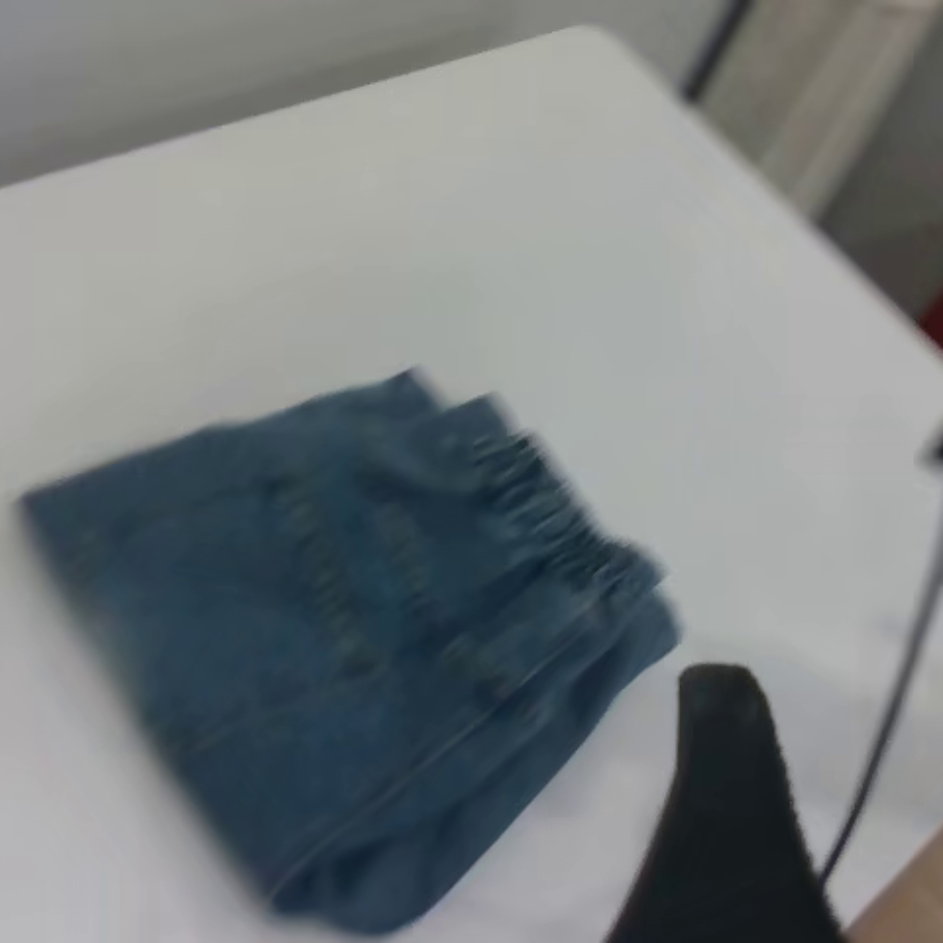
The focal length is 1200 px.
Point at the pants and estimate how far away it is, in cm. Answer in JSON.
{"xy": [340, 629], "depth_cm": 59.7}
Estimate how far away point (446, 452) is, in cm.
67.5
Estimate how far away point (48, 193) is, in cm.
72.3
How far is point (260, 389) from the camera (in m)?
0.698
